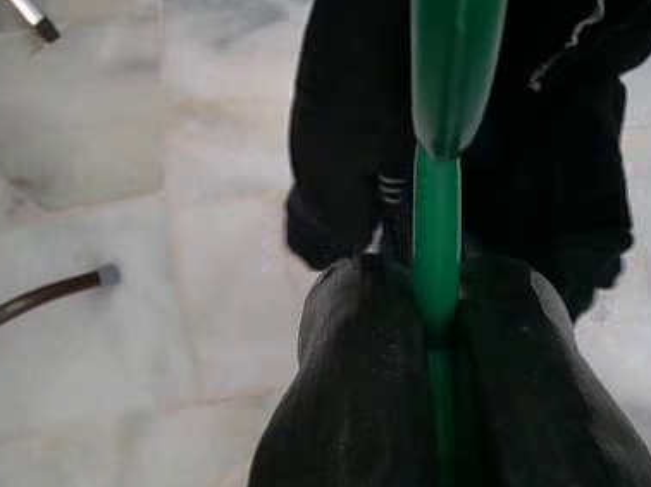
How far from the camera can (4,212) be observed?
3.228ft

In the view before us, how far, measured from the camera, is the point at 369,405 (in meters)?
0.061

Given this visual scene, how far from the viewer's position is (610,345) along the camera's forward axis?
0.787 meters

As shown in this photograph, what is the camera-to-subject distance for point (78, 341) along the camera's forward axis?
2.999 feet

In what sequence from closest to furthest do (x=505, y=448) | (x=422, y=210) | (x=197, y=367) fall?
1. (x=505, y=448)
2. (x=422, y=210)
3. (x=197, y=367)

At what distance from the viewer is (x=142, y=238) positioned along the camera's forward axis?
3.074 ft

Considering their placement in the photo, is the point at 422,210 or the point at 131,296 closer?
the point at 422,210

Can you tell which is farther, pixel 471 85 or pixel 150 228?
pixel 150 228

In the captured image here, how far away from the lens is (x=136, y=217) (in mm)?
946

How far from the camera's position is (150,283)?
91.7 centimetres

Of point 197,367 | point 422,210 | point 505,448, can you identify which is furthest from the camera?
point 197,367

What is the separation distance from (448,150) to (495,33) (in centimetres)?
1.5

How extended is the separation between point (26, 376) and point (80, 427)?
10.1cm

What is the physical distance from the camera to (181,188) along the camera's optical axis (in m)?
0.947

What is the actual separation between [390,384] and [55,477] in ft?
3.017

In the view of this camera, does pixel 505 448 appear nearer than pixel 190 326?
Yes

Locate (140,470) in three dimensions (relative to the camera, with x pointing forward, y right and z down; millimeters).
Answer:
(857, -221, 275)

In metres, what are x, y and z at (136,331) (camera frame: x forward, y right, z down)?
(0.903, -0.236, 0.112)

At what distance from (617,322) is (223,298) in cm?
48.1

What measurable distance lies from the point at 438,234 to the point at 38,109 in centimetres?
105.2

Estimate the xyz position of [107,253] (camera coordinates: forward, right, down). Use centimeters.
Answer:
(93.9, -28.4, 1.4)

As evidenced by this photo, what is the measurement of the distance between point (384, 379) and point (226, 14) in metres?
1.020

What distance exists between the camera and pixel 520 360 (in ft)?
0.211
